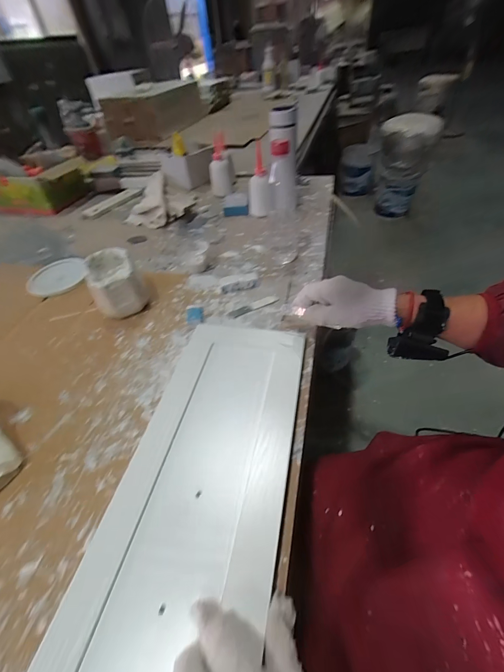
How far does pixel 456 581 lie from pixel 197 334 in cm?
40.1

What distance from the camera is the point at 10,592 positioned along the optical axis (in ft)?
0.909

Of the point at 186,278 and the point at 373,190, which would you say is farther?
the point at 373,190

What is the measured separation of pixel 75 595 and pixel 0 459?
0.177 metres

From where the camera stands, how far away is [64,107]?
1.216 m

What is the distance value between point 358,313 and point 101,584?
0.393 metres

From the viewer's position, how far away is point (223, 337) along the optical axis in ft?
1.536

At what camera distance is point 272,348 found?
1.483 ft

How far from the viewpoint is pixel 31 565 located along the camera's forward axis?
28.9cm

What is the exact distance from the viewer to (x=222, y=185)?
88.7cm

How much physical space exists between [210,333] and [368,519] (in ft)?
1.067

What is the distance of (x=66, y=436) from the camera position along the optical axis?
0.384 meters

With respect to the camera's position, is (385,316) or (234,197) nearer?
(385,316)

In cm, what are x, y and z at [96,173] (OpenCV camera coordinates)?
(-55.3, -57.6, 105.2)

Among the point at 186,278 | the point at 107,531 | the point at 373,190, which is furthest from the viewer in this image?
the point at 373,190

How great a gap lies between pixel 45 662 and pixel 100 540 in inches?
3.29

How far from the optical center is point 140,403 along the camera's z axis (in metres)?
0.409

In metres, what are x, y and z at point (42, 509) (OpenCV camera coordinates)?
(-0.229, 0.190, 0.323)

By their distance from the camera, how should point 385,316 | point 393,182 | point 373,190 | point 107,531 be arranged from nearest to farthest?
point 107,531 < point 385,316 < point 393,182 < point 373,190

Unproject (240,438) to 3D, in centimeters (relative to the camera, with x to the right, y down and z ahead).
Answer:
(-1.6, 14.5, 41.9)

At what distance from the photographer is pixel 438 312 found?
0.365m

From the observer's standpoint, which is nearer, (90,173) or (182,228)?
(182,228)

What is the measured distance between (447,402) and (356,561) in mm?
1068
